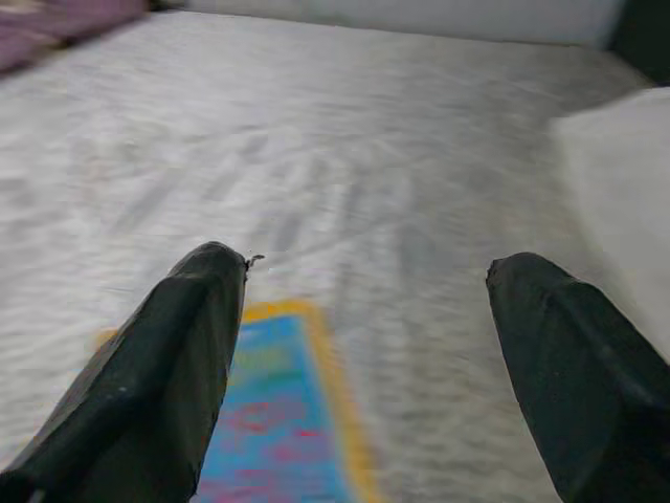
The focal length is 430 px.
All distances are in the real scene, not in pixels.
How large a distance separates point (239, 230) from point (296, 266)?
0.084 meters

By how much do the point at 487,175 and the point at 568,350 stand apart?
21.48 inches

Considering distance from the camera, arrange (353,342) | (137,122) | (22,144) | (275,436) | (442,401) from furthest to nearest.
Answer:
1. (137,122)
2. (22,144)
3. (353,342)
4. (442,401)
5. (275,436)

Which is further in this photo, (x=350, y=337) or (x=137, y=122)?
(x=137, y=122)

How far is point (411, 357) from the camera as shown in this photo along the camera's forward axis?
13.02 inches

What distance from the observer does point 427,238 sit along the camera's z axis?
17.91 inches

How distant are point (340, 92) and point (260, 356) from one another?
0.630 m

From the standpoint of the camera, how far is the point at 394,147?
626 mm

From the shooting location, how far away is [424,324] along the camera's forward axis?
359 mm

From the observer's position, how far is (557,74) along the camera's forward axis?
0.973 metres

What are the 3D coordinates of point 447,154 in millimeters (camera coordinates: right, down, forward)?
(160, -133, 619)

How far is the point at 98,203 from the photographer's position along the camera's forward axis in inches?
18.62

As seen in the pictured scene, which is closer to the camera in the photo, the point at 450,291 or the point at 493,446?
the point at 493,446

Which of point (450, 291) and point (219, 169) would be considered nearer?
point (450, 291)

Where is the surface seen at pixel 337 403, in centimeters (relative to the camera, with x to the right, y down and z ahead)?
(0.0, 10.8, 29.2)

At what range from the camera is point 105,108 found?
2.282 ft

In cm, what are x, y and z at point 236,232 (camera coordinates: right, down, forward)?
(-10.5, -1.5, 44.2)

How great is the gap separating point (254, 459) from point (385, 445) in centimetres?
8.3

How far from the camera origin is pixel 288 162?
1.857 ft

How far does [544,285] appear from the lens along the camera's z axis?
0.079 m

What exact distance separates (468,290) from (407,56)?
0.801 metres

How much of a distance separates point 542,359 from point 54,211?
51.6 centimetres

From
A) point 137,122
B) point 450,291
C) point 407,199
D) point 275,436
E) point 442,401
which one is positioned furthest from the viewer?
point 137,122
